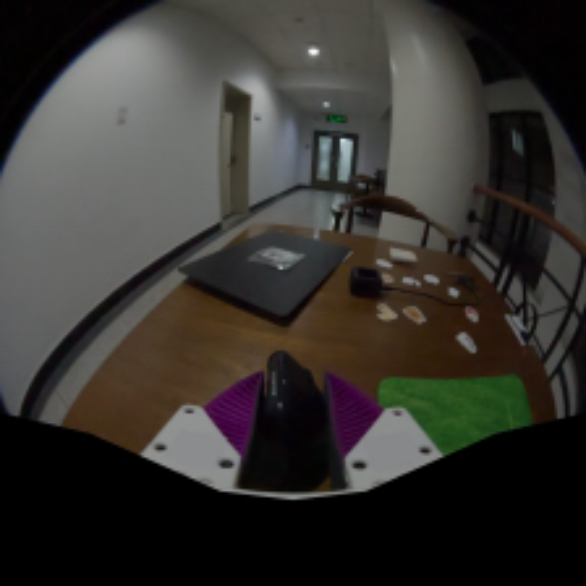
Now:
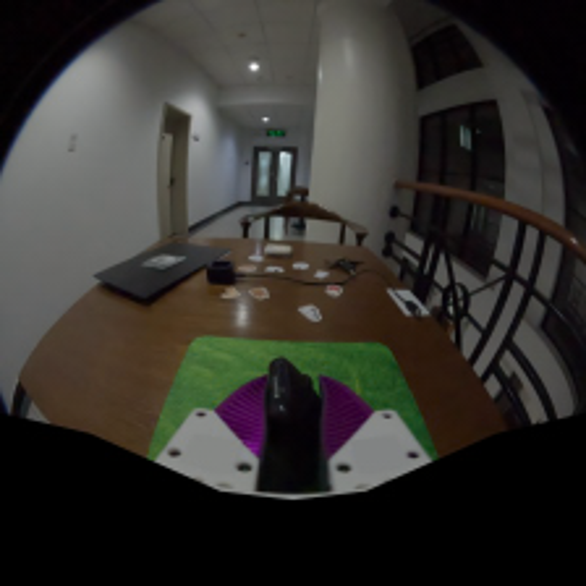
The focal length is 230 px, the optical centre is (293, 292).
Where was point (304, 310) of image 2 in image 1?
[460, 338]
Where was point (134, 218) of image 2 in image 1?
[194, 195]
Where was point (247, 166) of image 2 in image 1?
[307, 149]
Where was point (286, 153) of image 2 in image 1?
[347, 139]
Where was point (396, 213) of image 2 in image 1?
[473, 218]
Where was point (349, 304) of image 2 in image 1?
[488, 333]
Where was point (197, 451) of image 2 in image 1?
on the gripper
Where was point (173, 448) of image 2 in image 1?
on the gripper
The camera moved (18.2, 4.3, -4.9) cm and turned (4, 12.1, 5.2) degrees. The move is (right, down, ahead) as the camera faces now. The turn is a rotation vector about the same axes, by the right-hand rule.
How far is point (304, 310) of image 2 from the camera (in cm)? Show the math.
Same point in image 1: (460, 338)
Lens distortion: too large to triangulate
Depth ≈ 36.5 cm
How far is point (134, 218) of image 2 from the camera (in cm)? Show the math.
Same point in image 1: (194, 195)
Lens distortion: too large to triangulate
Depth ≈ 198.6 cm
